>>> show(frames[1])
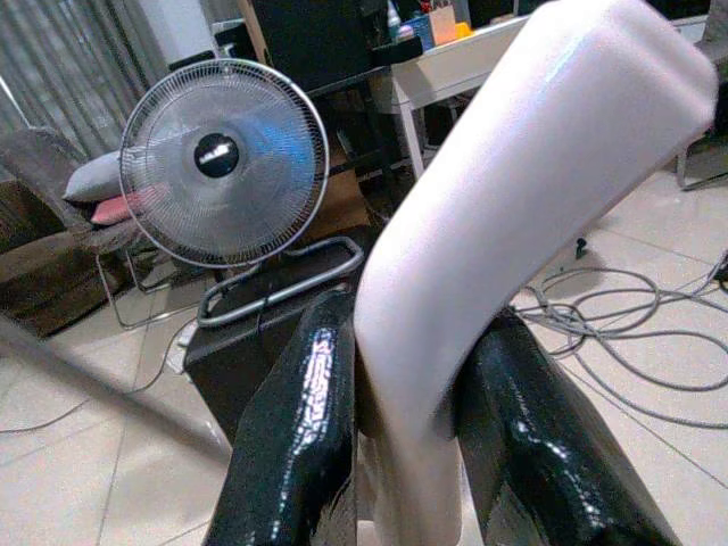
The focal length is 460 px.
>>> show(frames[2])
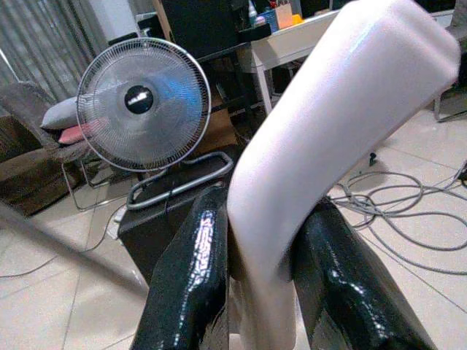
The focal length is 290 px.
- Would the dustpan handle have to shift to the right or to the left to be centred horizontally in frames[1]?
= right
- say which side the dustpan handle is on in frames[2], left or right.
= left
